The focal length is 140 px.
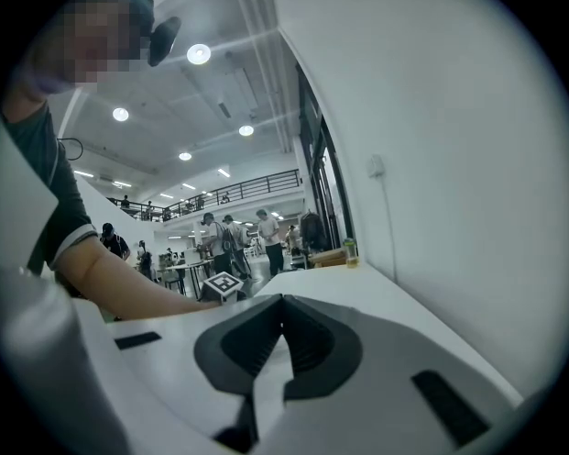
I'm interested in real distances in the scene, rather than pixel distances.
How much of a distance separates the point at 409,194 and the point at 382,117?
31.2cm

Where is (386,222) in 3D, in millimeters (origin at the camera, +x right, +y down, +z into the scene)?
(468, -23, 554)

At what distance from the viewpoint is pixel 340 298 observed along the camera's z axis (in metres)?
0.476

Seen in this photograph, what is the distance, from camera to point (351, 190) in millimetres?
854

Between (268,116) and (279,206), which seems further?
(279,206)

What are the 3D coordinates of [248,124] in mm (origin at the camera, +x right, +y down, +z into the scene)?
(-1296, -3736, 4258)

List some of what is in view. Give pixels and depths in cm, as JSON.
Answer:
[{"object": "railed mezzanine", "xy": [237, 188], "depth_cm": 598.6}, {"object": "white table", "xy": [356, 288], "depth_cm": 52.3}]

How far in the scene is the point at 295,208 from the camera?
6004 mm

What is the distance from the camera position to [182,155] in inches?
186.41

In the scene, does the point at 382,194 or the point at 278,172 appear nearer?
the point at 382,194

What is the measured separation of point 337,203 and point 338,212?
17.5 centimetres

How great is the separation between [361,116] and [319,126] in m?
1.692

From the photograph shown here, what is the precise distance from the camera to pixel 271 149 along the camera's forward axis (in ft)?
18.910

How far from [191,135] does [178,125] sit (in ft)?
2.129

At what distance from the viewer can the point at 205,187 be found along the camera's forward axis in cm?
610.7

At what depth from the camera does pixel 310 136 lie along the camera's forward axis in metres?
3.656

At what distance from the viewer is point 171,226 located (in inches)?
236.39

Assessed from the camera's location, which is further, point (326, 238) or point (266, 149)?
point (266, 149)
